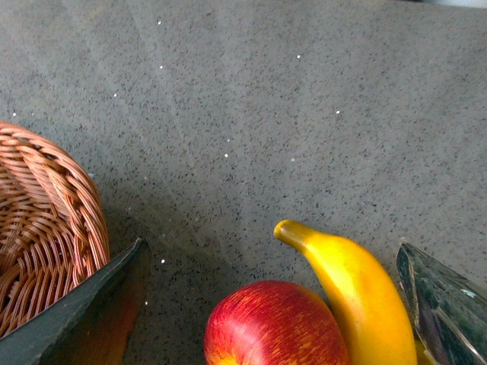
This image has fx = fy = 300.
Question: After rotating the image 180 degrees, does the banana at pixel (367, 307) appear to the left of the red apple?
Answer: yes

Question: When pixel columns are numbered from the right, which object has the smaller column index, the red apple or the banana?
Answer: the banana

Question: If the basket at pixel (53, 226) slid sideways at a constant speed, which way, right or left, would get it out of the photo later?
Answer: right

Question: Would tapping the basket at pixel (53, 226) from the left move it closer to the middle of the image?
Answer: yes

